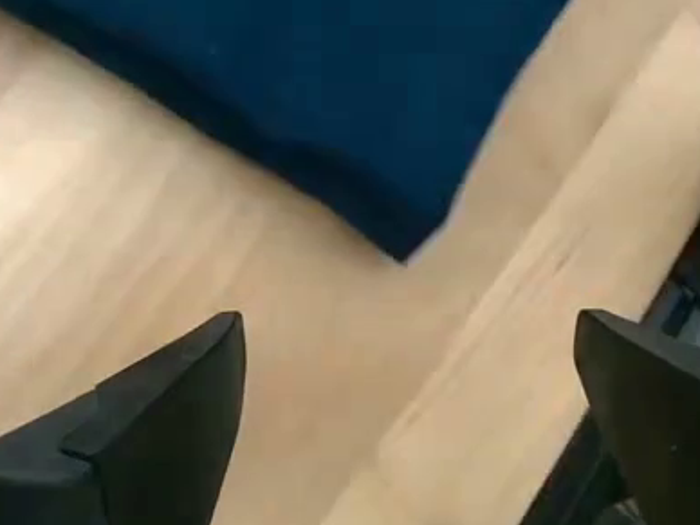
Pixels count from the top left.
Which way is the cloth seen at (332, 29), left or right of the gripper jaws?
left
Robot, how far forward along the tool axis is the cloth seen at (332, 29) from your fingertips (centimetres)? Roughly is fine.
7 cm
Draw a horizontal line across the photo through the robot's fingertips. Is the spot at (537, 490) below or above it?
below
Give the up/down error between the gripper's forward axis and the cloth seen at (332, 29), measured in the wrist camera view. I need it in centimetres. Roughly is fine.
up by 6 cm
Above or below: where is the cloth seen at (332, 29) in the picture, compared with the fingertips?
above
